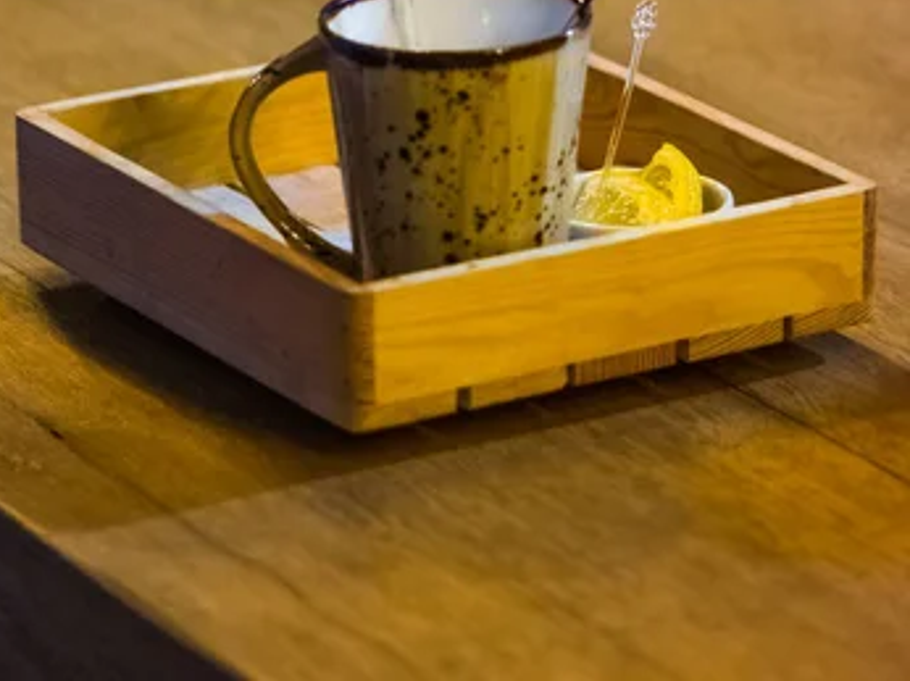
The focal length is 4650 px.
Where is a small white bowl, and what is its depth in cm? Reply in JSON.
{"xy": [598, 230], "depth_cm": 151.4}
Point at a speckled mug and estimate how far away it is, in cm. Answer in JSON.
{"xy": [440, 119], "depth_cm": 145.5}
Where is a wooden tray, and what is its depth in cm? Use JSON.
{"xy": [453, 319], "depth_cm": 144.8}
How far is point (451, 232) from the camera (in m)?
1.469
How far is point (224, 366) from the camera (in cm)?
152.0
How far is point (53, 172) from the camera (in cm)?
156.4
